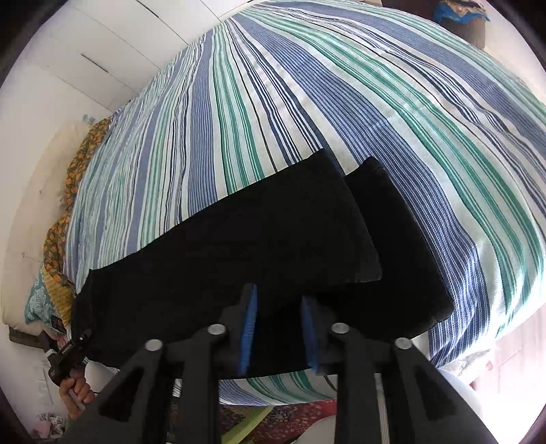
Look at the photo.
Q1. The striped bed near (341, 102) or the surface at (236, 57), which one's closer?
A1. the striped bed near (341, 102)

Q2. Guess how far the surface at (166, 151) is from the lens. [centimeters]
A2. 35.5cm

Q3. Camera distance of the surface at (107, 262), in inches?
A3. 15.6in

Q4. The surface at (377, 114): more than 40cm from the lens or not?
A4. no

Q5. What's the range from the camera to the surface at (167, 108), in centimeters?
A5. 45.3cm

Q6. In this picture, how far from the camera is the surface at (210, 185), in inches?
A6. 9.4in

